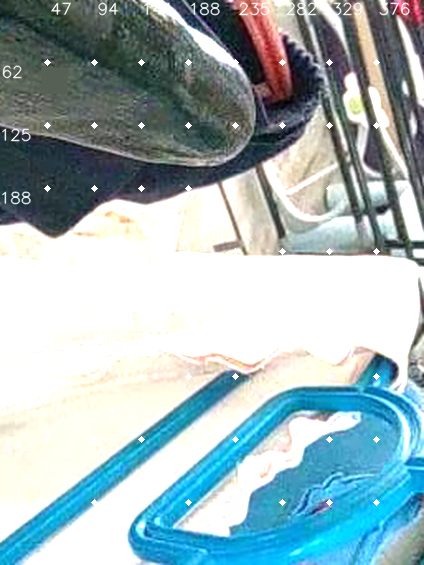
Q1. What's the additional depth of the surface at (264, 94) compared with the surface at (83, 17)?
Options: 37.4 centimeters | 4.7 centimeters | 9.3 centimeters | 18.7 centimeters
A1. 18.7 centimeters

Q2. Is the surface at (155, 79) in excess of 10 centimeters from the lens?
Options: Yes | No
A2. No

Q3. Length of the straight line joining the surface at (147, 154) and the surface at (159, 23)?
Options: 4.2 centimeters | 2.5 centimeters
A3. 2.5 centimeters

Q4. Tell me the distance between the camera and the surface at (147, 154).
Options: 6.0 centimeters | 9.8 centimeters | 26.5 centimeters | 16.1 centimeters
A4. 9.8 centimeters

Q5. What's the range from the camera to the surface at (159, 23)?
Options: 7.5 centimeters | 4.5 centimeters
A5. 7.5 centimeters

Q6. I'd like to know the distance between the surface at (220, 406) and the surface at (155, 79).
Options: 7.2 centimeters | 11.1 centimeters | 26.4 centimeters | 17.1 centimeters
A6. 17.1 centimeters

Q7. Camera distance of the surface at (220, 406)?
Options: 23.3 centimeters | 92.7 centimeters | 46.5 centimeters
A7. 23.3 centimeters

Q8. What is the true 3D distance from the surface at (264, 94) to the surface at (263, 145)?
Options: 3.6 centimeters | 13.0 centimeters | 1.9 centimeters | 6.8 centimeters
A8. 1.9 centimeters

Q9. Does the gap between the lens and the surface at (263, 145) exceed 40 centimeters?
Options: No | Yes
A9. No

